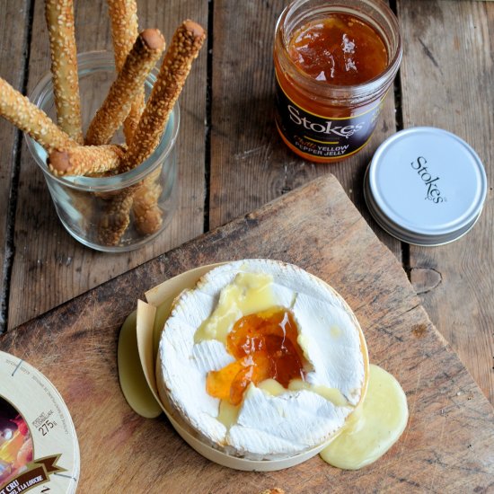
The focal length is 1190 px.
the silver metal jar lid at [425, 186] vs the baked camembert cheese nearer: the baked camembert cheese
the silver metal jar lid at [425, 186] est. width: 7.2 cm
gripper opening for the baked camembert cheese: 11.1 cm
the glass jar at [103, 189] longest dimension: 11.4 cm
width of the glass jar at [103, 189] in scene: 7.5 cm
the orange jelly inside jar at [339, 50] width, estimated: 5.8 cm
